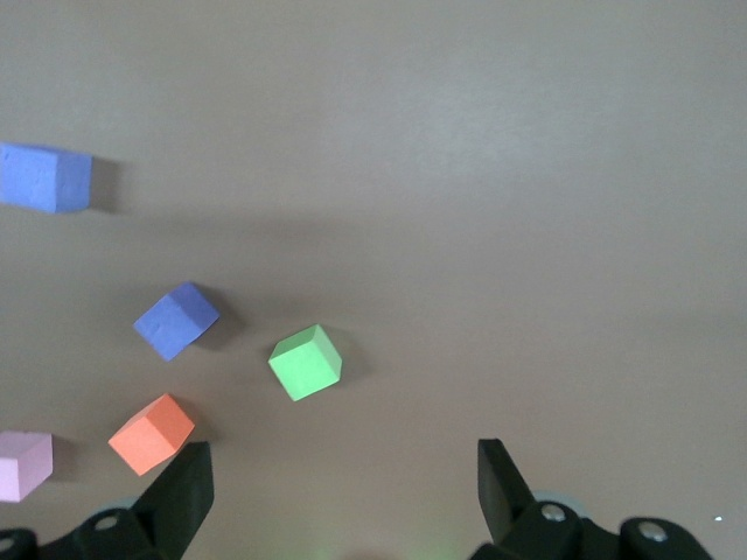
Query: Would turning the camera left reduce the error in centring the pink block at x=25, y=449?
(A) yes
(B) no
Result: (A)
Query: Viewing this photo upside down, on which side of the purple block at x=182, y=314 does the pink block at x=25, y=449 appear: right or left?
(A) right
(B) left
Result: (A)
